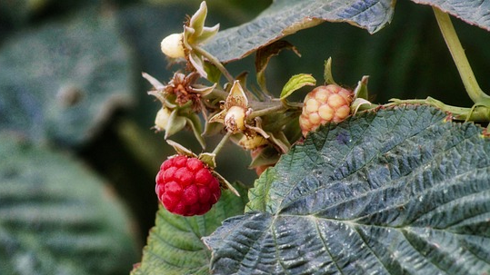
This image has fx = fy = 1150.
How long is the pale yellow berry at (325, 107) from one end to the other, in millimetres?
16 millimetres

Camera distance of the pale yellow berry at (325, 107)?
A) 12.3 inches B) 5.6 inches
A)

